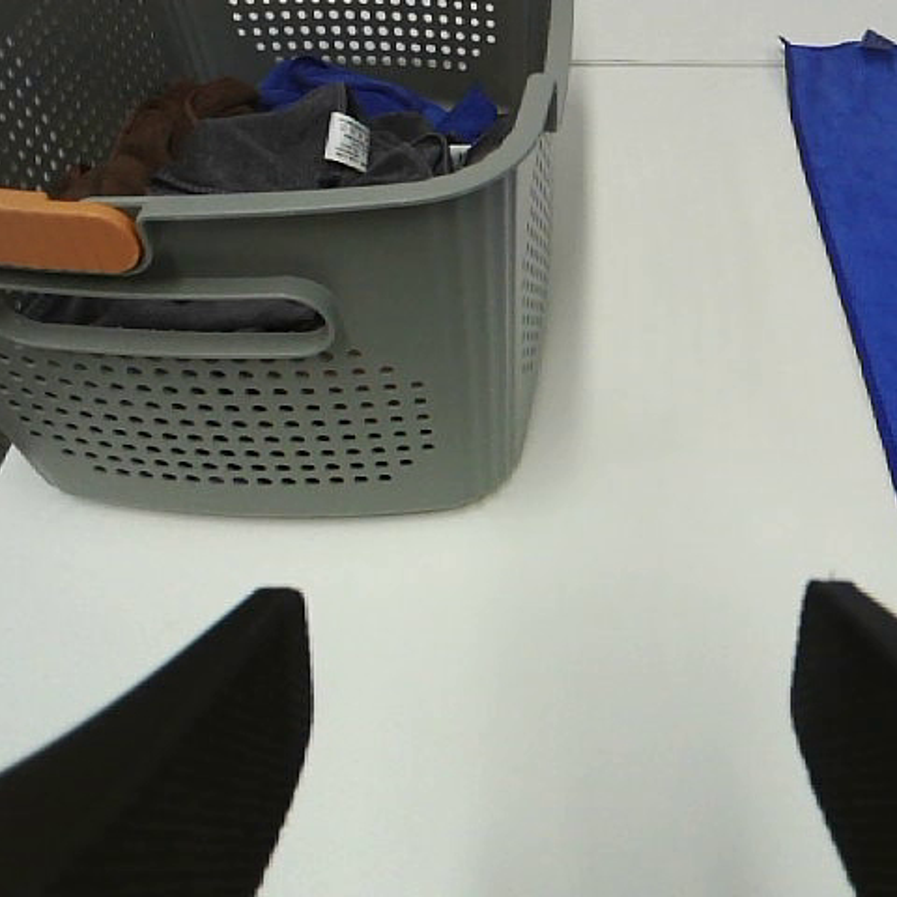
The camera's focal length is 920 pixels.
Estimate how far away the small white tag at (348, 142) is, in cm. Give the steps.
True size: about 2.6 cm
Opposite edges: (345, 164), (352, 118)
Size in pixels = sqrt((352 - 345)^2 + (164 - 118)^2) = 47 px
Depth = focal length * true size / size in pixels = 920 * 2.6 / 47 = 50.9 cm
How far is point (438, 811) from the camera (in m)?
0.343
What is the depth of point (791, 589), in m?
0.402
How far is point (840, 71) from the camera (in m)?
0.679
